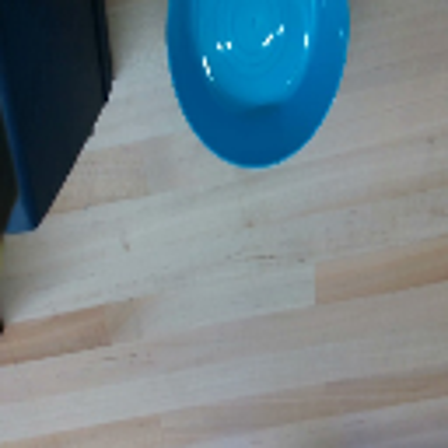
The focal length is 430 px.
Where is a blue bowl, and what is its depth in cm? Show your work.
Pixel: (257, 71)
Edges: (173, 84), (337, 84)
Apparent size = 337 - 173 = 164 px
Real size ≈ 11.7 cm
Depth = focal length · real size / apparent size = 430 · 11.7 / 164 = 30.7 cm
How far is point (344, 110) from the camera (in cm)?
33.9
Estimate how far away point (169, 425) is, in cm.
44.4
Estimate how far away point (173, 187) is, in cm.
35.5
